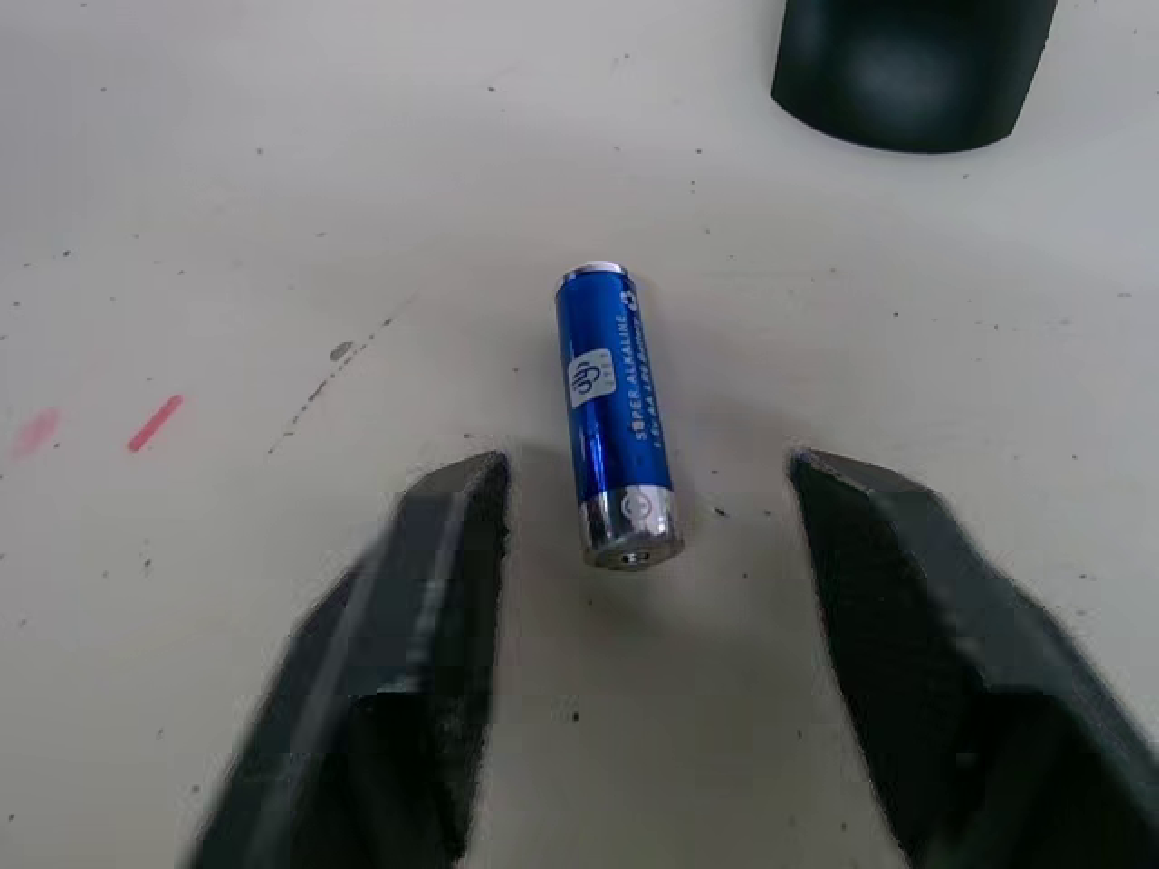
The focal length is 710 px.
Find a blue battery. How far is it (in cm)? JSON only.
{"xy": [614, 413], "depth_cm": 10.3}
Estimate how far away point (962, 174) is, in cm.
13.9
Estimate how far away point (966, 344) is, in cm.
11.8
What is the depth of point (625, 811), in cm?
7.4
